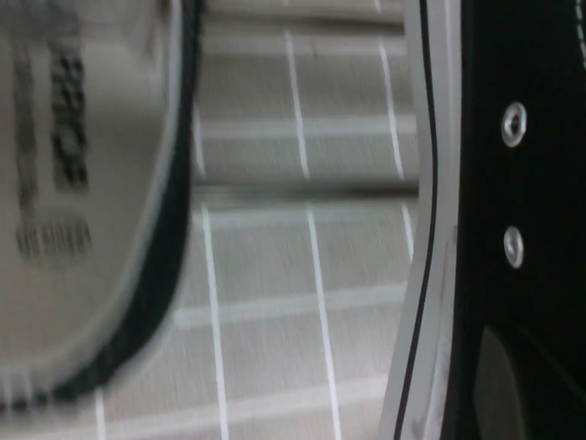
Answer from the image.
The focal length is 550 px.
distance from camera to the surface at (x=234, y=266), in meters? 0.249
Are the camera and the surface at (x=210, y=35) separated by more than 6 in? yes
